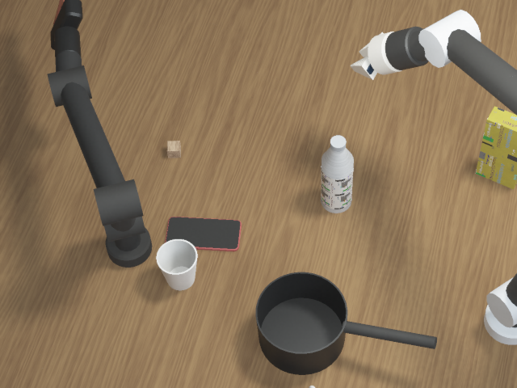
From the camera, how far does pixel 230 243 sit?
230.4 cm

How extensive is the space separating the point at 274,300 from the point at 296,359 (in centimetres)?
15.6

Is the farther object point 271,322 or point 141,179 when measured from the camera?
point 141,179

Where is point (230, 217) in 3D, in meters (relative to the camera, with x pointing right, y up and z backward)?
(-0.057, -0.049, -2.348)

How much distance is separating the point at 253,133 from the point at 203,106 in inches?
5.32

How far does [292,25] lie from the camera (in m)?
2.636

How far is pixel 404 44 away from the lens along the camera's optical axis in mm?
2054

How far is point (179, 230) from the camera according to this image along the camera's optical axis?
232.5 cm

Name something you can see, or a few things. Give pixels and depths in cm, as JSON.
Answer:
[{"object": "cube", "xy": [174, 149], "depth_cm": 241.8}, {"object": "bottle", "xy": [337, 176], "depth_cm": 223.6}]

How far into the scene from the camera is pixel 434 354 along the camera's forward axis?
7.087 ft

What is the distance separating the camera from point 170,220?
2341mm

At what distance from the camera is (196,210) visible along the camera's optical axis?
2361 mm

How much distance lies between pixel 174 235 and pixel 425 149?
0.562 metres

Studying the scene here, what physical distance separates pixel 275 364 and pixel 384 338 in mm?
217

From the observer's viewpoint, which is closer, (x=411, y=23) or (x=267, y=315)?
(x=267, y=315)

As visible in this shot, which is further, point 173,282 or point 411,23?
point 411,23

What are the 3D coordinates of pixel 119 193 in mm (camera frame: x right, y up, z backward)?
(-247, 1, -2029)

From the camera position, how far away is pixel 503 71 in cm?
185.0
